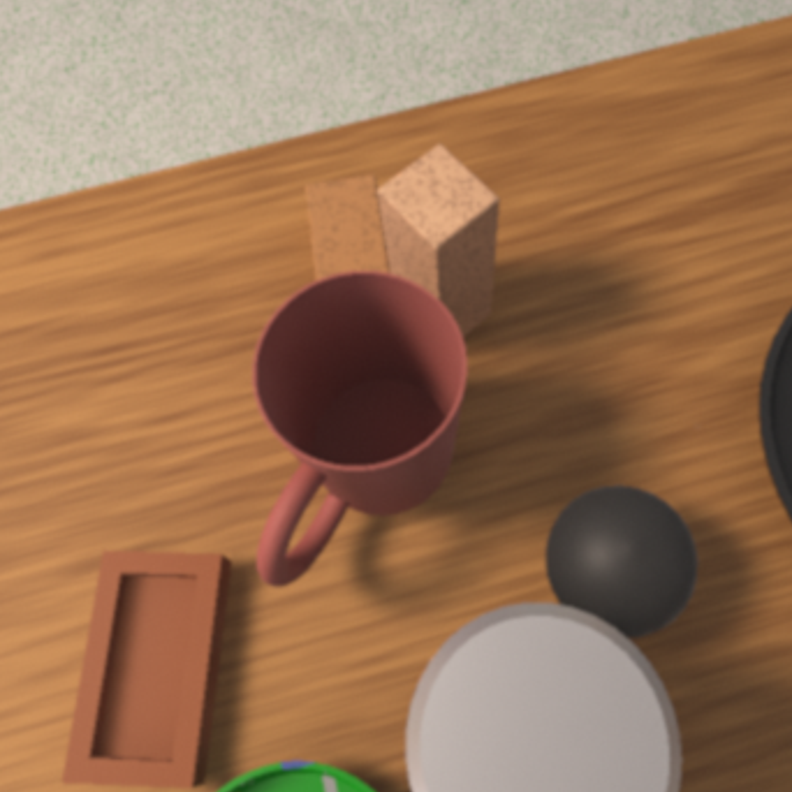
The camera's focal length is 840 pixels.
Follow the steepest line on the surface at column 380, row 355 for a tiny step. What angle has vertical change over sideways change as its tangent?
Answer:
87°
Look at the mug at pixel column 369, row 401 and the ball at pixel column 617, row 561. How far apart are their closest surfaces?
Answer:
48 mm
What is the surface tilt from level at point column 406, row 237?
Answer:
89°
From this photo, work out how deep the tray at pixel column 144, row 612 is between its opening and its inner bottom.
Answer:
8 mm
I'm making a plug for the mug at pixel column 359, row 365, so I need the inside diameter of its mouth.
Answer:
70 mm
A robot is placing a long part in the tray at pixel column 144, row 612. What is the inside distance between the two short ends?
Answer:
67 mm
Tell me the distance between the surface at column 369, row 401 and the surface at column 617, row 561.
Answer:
132 mm
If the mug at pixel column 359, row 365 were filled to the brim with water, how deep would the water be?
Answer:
91 mm
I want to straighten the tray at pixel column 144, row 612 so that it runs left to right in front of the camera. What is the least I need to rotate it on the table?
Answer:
87°
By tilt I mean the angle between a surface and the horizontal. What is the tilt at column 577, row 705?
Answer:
0°
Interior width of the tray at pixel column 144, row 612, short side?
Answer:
31 mm
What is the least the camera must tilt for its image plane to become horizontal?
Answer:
20°
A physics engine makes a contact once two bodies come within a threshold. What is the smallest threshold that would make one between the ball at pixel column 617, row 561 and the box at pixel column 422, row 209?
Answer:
91 mm
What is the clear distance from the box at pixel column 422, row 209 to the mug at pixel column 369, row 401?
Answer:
15 mm
